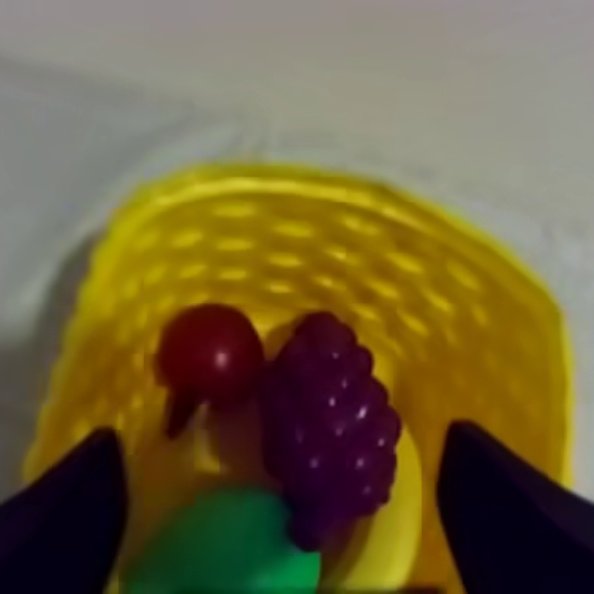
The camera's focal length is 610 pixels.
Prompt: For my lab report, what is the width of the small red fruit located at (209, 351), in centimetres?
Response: Roughly 5.3 cm.

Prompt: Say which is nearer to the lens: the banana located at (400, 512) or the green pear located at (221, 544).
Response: The green pear sits closer.

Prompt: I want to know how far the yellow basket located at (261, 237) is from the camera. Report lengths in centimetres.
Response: I'd estimate 28.7 cm.

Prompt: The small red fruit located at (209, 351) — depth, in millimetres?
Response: Its depth is about 286 mm.

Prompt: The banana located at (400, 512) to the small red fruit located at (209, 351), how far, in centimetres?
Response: It's about 12.1 cm.

